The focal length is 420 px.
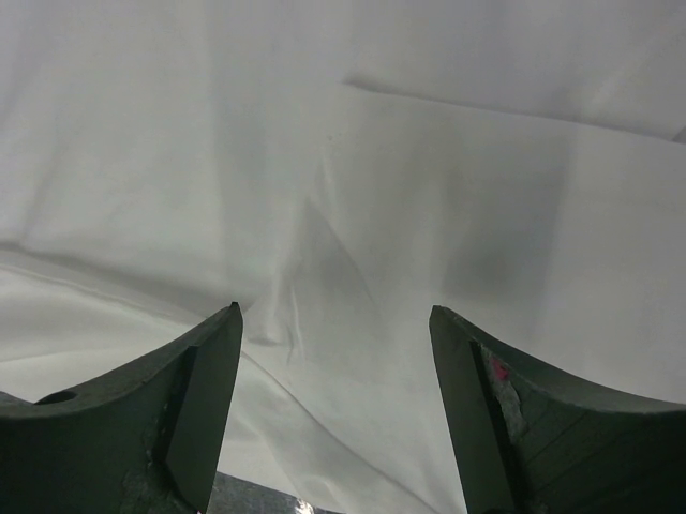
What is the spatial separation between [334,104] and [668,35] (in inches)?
4.28

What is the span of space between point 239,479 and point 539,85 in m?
0.23

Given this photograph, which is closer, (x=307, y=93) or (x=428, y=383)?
(x=307, y=93)

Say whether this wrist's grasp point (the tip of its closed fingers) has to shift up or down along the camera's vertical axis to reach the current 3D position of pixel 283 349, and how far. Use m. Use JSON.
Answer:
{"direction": "down", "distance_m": 0.022}

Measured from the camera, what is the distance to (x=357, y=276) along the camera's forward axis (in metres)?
0.18

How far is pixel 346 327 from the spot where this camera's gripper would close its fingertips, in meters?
0.04

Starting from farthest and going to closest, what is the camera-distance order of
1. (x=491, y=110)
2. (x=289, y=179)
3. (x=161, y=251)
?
(x=161, y=251) > (x=289, y=179) > (x=491, y=110)

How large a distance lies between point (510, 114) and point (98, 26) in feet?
0.55

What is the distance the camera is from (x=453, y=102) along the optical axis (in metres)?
0.15

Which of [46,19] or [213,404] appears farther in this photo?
[46,19]

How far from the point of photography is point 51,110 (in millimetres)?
188

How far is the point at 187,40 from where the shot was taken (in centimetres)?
16.5

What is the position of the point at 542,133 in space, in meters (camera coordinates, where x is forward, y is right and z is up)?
(0.145, 0.070, 0.044)

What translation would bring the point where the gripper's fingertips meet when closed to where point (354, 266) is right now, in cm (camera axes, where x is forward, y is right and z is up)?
(2.7, 0.7, 1.7)

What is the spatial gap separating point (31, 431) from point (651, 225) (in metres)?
0.18

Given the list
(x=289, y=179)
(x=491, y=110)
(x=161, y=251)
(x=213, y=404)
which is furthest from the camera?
(x=161, y=251)

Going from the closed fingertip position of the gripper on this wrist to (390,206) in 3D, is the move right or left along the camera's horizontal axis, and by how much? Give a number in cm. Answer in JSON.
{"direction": "right", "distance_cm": 2.1}

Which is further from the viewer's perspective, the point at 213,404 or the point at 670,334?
the point at 670,334

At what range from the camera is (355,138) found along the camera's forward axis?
161mm

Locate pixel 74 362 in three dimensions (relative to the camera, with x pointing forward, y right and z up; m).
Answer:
(0.224, -0.144, -0.057)

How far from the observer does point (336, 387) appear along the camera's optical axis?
195 mm

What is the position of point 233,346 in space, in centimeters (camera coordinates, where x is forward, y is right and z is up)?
(13.7, -3.5, -2.9)

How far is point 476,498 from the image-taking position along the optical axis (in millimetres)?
103

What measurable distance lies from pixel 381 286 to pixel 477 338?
71mm

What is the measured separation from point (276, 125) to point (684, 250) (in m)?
0.16

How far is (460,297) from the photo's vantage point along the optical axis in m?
0.17

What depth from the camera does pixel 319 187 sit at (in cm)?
17.0
